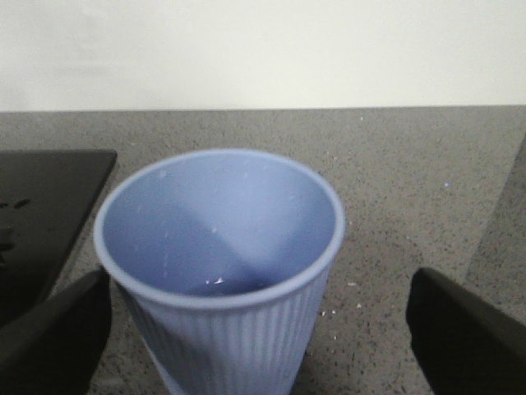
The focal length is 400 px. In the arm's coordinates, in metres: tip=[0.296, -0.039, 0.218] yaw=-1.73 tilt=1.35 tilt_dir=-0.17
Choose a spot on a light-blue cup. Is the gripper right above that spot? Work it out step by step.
Light-blue cup: at (218, 242)
Going straight down, the gripper lands at: (270, 302)
Error right in the picture ≈ -0.022 m
Error up in the picture ≈ 0.065 m
Picture right, in the arm's axes = (cos(yaw), sin(yaw)) = (cos(-1.73), sin(-1.73)) = (-0.159, -0.987)
Picture up, in the arm's axes = (-sin(yaw), cos(yaw)) = (0.987, -0.159)
Move = error right × picture right + error up × picture up = -0.022 × (-0.159, -0.987) + 0.065 × (0.987, -0.159) = (0.068, 0.011) m
Target = tip + move = (0.296, -0.039) + (0.068, 0.011) = (0.364, -0.028) m
Length of the move = √(0.068² + 0.011²) = 0.069 m
Lined up (within 0.02 m)? 0.069 ≥ 0.02, so no
